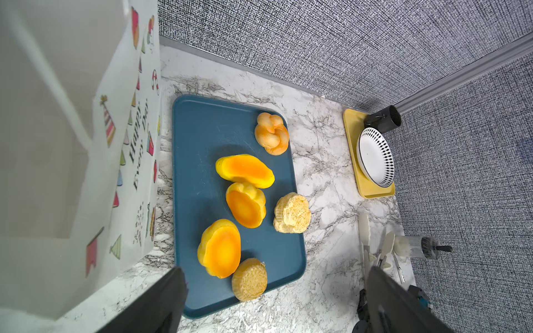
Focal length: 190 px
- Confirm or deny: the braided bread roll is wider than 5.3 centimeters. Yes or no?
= yes
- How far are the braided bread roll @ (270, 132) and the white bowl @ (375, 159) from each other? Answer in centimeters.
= 47.0
